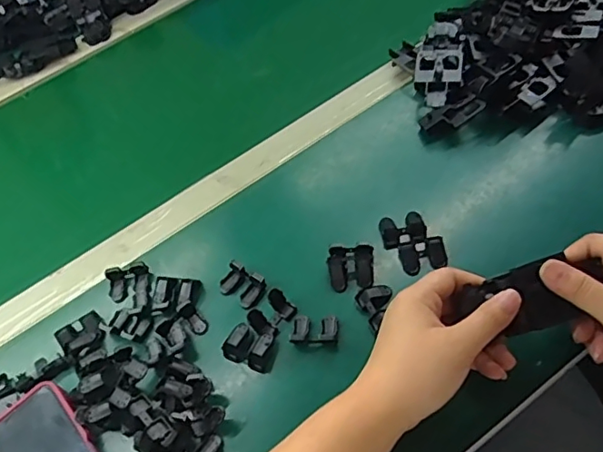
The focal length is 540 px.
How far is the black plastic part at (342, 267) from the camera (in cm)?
45.4
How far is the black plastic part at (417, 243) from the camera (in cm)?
46.1
